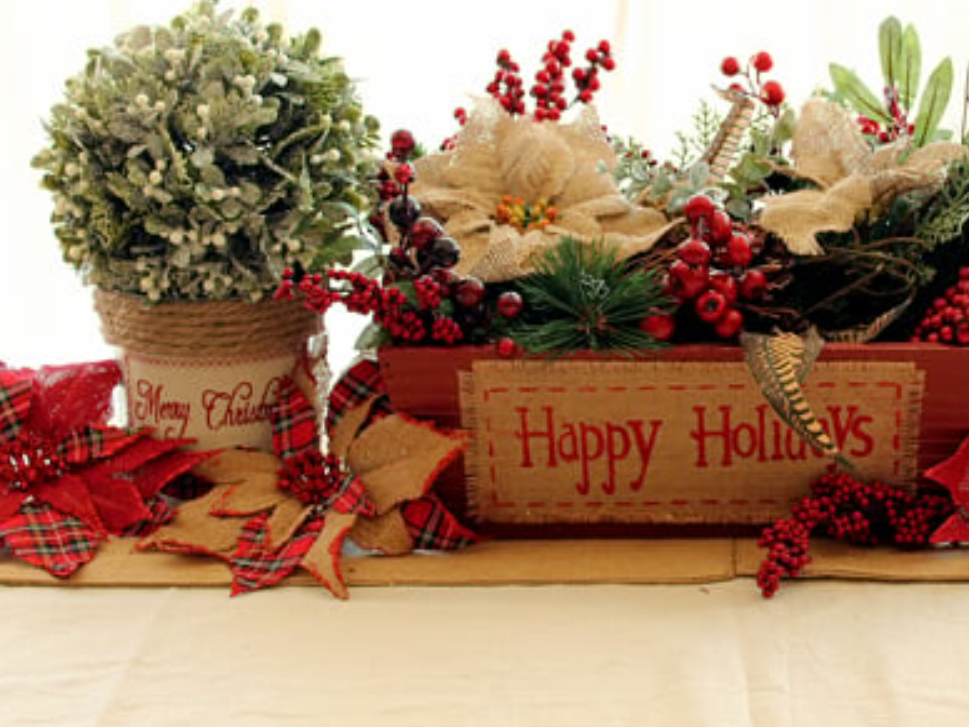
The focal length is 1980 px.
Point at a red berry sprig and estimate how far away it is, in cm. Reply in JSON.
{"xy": [410, 273], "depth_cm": 128.0}
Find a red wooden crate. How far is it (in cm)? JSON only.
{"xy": [675, 433], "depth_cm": 129.4}
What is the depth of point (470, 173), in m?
1.322
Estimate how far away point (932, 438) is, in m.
1.310
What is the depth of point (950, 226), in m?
1.265
